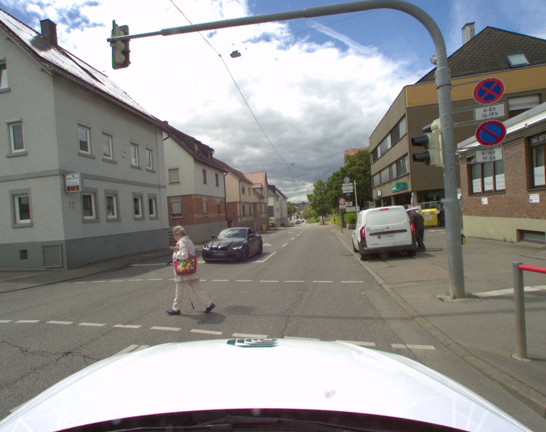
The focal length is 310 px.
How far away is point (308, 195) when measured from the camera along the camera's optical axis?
77.5 meters

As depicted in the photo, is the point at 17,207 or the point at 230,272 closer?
the point at 230,272

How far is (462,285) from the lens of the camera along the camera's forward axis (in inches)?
220

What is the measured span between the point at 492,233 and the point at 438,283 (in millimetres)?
9298

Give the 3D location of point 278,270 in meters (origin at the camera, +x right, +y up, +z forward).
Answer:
(0.13, -1.75, 10.10)

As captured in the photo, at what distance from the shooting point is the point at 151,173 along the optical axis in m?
19.7

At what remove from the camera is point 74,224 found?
42.7 ft

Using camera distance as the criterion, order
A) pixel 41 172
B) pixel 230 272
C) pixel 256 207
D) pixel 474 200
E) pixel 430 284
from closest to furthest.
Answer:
pixel 430 284, pixel 230 272, pixel 41 172, pixel 474 200, pixel 256 207

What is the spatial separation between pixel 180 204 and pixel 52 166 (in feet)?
49.0

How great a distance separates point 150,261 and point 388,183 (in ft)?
84.6

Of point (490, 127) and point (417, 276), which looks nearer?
point (490, 127)

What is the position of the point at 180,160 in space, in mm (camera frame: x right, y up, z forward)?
(-8446, 4942, 27129)

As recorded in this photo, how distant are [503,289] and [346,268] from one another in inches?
180

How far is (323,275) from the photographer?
8.69m

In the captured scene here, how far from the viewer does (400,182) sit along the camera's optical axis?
2570 cm

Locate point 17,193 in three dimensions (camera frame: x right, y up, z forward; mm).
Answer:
(-11305, 993, 12678)

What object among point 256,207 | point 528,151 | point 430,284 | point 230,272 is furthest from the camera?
point 256,207

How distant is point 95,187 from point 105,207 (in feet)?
3.74

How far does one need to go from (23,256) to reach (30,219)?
175 centimetres

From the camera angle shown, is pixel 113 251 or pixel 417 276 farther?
pixel 113 251

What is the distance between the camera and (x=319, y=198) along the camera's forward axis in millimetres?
74779

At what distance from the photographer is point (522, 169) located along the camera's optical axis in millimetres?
11652

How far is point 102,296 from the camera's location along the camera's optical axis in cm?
686
